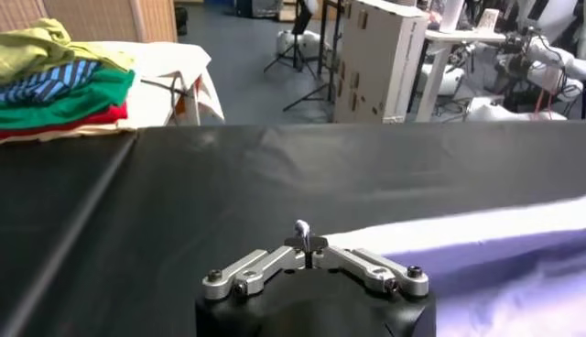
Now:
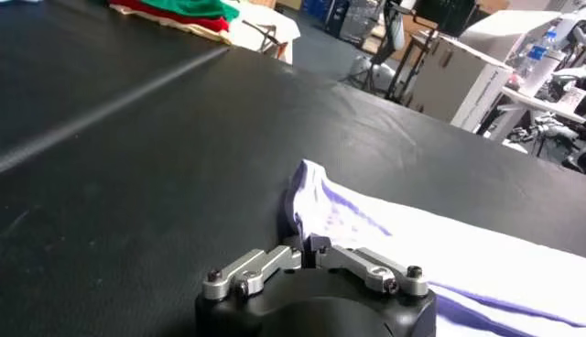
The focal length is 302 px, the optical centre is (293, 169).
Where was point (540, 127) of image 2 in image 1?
[468, 48]
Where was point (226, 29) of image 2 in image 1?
[123, 116]
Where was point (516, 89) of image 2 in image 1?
[437, 28]
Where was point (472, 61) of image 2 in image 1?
[389, 18]
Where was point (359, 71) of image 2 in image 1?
[285, 48]
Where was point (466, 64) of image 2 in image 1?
[384, 22]
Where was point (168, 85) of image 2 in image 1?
[72, 254]
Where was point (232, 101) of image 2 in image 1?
[155, 234]
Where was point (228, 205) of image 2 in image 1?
out of view
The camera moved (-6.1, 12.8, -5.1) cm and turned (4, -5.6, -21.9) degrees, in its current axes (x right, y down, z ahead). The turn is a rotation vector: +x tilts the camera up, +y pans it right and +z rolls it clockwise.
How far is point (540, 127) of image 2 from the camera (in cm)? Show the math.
In image 1: (468, 48)
Lens distortion: small
Corrected for the turn = (468, 48) rotated by (-4, 5.6, 21.9) degrees = (537, 147)
Disparity in y = 147 − 127 = 20 px
Pixels from centre = 147 − 169 = -22 px
Depth = (focal length × move down − pixels from centre × move ahead) / disparity = (302 × 12.8 − (-22) × (-5.1)) / 20 = (3865.6 − 112.2) / 20 = 3753.4 / 20 = 187.7 cm
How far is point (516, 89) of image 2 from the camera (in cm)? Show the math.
In image 1: (437, 28)
Lens distortion: small
Corrected for the turn = (437, 28) rotated by (-4, 5.6, 21.9) degrees = (511, 116)
Disparity in y = 116 − 89 = 27 px
Pixels from centre = 116 − 169 = -53 px
Depth = (focal length × move down − pixels from centre × move ahead) / disparity = (302 × 12.8 − (-53) × (-5.1)) / 27 = (3865.6 − 270.3) / 27 = 3595.3 / 27 = 133.2 cm
